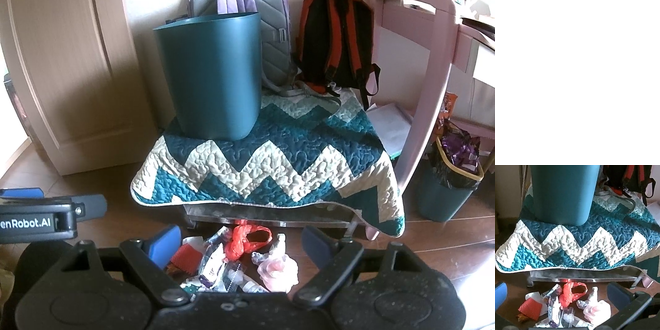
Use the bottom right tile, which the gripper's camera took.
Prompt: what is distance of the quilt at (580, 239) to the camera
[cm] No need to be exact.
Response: 54 centimetres

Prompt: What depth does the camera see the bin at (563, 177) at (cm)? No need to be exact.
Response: 41 centimetres

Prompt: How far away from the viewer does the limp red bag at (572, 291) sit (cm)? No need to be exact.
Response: 79 centimetres

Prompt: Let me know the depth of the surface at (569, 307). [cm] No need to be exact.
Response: 73 centimetres

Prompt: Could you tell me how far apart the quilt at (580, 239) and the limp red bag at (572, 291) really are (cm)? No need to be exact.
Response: 36 centimetres

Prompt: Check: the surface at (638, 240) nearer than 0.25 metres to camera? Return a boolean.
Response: false

